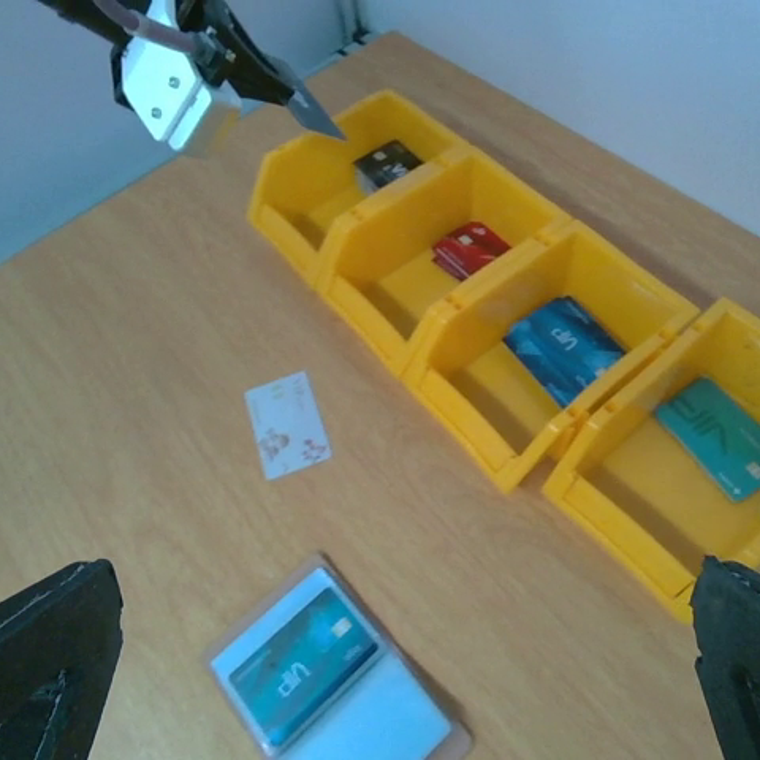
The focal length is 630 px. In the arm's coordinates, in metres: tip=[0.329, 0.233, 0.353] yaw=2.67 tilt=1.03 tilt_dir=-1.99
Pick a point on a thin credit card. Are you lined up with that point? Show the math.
Thin credit card: at (287, 681)
Where the gripper would land if lowered vertically: (454, 733)
Error right in the picture ≈ -0.105 m
Error up in the picture ≈ 0.028 m
Picture right, in the arm's axes = (cos(yaw), sin(yaw)) = (cos(2.67), sin(2.67)) = (-0.891, 0.454)
Picture up, in the arm's axes = (-sin(yaw), cos(yaw)) = (-0.454, -0.891)
Move = error right × picture right + error up × picture up = -0.105 × (-0.891, 0.454) + 0.028 × (-0.454, -0.891) = (0.081, -0.073) m
Target = tip + move = (0.329, 0.233) + (0.081, -0.073) = (0.410, 0.160) m
Distance to move = √(0.081² + (-0.073)²) = 0.109 m
Lined up (within 0.02 m)? 0.109 ≥ 0.02, so no
